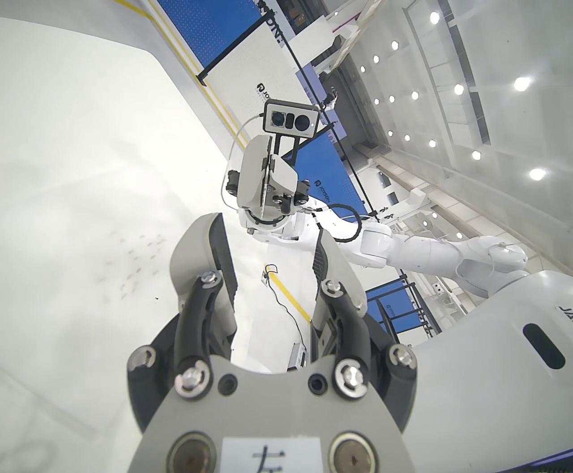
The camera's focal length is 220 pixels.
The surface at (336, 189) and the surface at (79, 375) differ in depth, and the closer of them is the surface at (79, 375).
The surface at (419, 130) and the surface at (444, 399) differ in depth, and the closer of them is the surface at (444, 399).
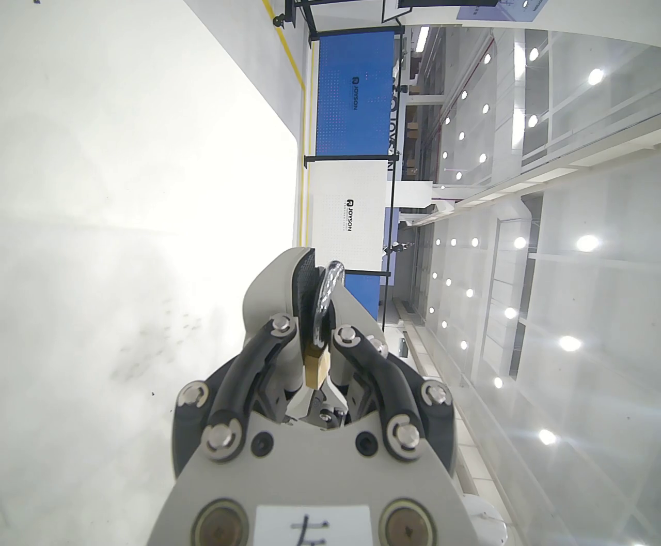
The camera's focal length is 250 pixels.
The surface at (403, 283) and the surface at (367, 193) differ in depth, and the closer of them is the surface at (367, 193).
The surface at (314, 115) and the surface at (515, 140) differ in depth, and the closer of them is the surface at (314, 115).
